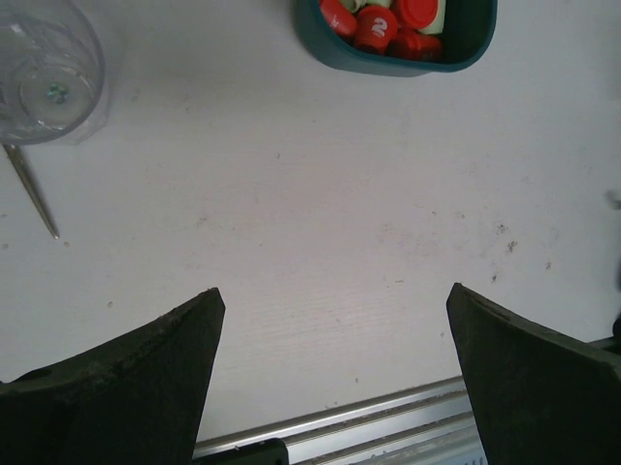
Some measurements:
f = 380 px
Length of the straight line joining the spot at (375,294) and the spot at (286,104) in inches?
7.7
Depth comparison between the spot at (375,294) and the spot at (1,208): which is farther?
spot at (375,294)
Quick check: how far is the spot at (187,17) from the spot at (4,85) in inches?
5.3
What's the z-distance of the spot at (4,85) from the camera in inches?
9.8
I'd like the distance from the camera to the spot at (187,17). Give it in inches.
11.4
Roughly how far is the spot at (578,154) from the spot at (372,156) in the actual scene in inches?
10.9
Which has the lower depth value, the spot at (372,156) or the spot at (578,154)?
spot at (372,156)
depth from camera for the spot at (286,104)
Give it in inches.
12.7
